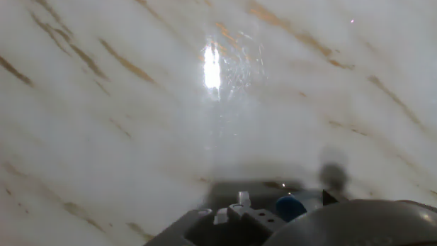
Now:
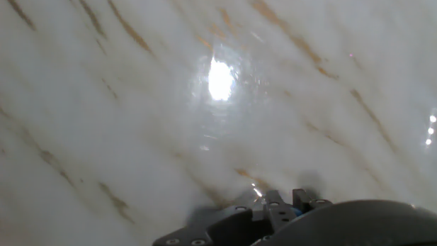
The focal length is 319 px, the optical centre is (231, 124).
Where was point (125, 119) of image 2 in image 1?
[141, 156]
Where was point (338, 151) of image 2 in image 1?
[367, 144]
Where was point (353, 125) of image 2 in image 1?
[378, 114]
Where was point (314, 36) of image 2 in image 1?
[318, 29]
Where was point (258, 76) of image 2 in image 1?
[269, 84]
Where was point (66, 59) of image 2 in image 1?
[69, 107]
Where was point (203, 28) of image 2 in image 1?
[201, 45]
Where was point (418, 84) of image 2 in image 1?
out of view
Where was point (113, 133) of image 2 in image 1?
[133, 172]
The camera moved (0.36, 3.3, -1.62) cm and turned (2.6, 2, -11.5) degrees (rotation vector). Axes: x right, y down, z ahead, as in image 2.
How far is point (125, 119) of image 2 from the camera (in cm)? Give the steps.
Match in image 1: (141, 156)
Lens distortion: small
Without the rotation = (141, 156) rotated by (-2.6, -2, 11.5) degrees = (122, 151)
Parallax in y = 151 - 119 = 32 px
Pixels from centre = 151 - 124 = 27 px
Depth = (focal length * move down - pixels from centre * move ahead) / parallax = (319 * 3.3 - 27 * (-1.62)) / 32 = (1052.7 - (-43.74)) / 32 = 1096.44 / 32 = 34.3 cm
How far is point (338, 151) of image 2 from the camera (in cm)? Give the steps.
Match in image 1: (367, 144)
Lens distortion: small
Without the rotation = (367, 144) rotated by (-2.6, -2, 11.5) degrees = (347, 184)
Parallax in y = 184 - 151 = 33 px
Pixels from centre = 184 - 124 = 60 px
Depth = (focal length * move down - pixels from centre * move ahead) / parallax = (319 * 3.3 - 60 * (-1.62)) / 33 = (1052.7 - (-97.2)) / 33 = 1149.9 / 33 = 34.8 cm
